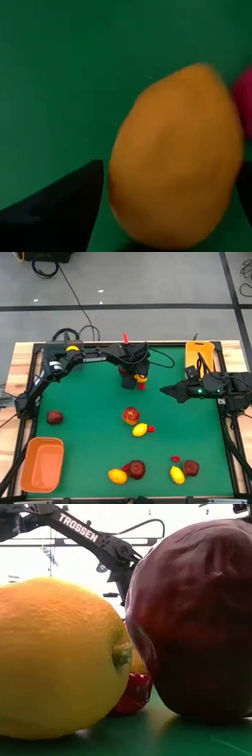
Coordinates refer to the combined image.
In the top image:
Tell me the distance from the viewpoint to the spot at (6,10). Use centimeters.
16.4 centimeters
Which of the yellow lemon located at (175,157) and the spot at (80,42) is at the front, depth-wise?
The yellow lemon located at (175,157)
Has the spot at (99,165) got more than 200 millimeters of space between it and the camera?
No
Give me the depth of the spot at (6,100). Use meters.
0.165 meters
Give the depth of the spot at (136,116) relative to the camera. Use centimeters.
9.4 centimeters
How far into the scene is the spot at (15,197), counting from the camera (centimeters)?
16.5 centimeters
